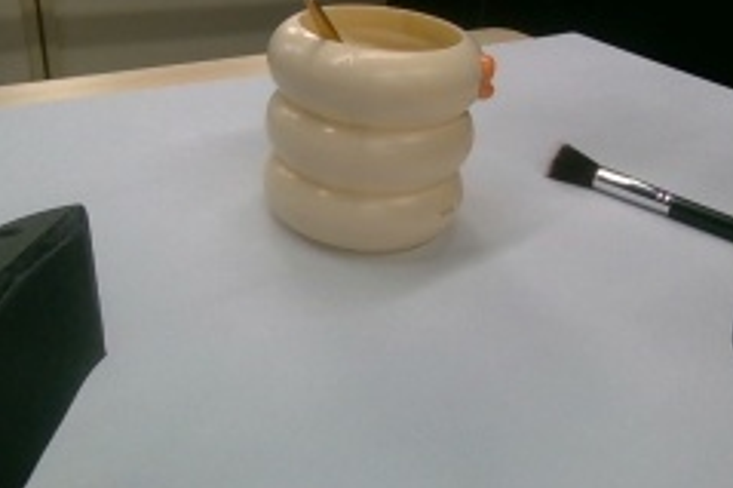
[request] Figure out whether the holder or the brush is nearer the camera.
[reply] the holder
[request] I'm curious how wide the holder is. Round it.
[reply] 9 cm
